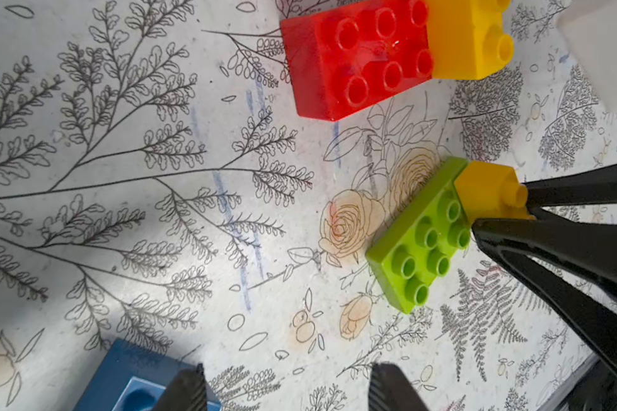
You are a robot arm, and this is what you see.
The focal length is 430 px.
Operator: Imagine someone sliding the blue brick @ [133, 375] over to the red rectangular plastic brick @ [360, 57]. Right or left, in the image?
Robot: right
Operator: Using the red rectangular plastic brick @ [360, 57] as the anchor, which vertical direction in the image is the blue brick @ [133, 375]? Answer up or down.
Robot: down
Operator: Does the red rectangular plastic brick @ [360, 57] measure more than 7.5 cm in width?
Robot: nope
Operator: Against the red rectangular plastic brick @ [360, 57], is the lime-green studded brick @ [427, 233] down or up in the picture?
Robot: down
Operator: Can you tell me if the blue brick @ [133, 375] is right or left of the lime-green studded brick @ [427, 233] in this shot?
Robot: left
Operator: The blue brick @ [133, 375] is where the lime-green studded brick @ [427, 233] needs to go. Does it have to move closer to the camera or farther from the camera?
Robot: closer
